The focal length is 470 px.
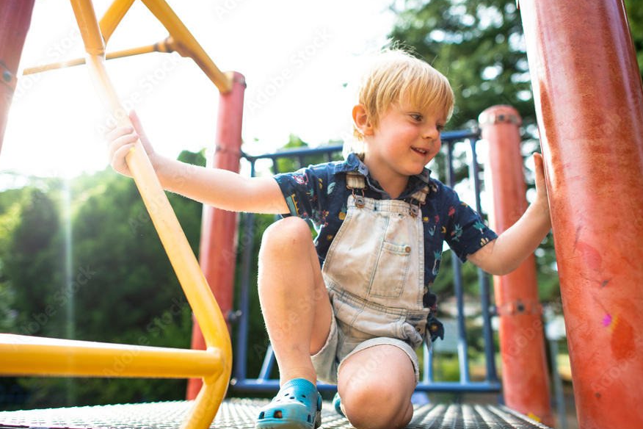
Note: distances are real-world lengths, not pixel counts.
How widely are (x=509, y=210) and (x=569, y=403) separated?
10.6m

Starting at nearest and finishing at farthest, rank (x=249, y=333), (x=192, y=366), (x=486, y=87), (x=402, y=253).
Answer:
(x=192, y=366) < (x=402, y=253) < (x=249, y=333) < (x=486, y=87)

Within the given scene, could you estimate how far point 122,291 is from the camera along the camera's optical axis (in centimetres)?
547

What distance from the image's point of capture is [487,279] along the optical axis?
2017mm

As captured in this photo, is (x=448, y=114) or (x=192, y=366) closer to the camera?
(x=192, y=366)

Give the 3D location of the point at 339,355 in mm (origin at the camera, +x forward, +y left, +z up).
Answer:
(1141, -44, -342)

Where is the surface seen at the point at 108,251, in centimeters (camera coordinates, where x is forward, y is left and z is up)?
(560, 250, -44)

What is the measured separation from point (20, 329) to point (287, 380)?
5.37m

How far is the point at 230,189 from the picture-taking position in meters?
1.03

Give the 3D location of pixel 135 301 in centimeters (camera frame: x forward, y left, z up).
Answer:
(563, 220, -103)

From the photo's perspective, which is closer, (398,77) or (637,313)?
(637,313)

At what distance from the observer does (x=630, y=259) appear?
0.70m

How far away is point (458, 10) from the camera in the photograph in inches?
308

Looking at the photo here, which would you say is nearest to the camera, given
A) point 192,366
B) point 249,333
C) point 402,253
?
point 192,366

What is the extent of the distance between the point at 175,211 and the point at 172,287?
1041mm

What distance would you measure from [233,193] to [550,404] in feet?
4.58

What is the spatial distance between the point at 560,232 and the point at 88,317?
5.52m

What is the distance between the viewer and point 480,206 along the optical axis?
2017mm

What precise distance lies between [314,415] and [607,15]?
0.87 m

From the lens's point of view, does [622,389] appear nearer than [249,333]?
Yes

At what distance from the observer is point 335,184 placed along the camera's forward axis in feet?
4.00

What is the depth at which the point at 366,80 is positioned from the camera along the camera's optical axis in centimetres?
131

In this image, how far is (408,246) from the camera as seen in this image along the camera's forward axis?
118 centimetres
